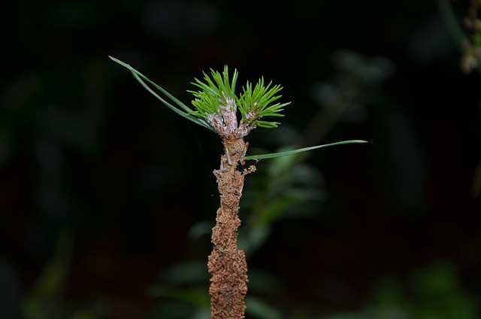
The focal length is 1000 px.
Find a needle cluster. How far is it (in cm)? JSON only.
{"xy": [229, 104], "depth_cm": 49.6}
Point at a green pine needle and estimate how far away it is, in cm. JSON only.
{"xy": [297, 150], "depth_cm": 48.2}
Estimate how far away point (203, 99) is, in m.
0.51
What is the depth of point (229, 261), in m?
0.49
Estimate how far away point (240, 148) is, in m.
0.49
